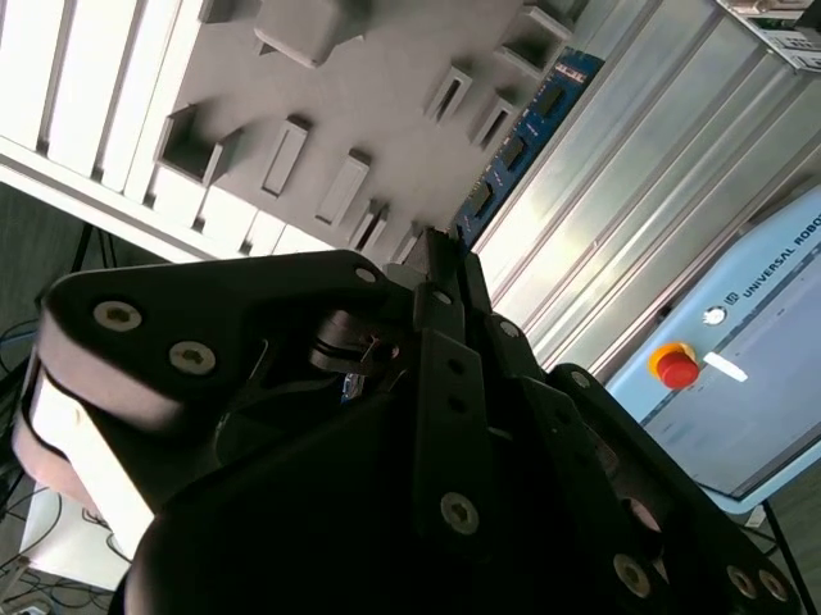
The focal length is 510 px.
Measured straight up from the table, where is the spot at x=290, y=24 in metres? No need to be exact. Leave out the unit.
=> 0.14
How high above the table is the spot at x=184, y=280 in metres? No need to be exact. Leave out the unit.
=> 0.29
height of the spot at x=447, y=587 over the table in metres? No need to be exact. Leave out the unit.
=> 0.33
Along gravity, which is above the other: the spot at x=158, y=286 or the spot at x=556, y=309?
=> spot at x=158, y=286
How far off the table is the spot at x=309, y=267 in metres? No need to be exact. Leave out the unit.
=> 0.27
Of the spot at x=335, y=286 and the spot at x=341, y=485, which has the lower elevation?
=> spot at x=335, y=286
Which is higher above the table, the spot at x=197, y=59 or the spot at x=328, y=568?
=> spot at x=328, y=568
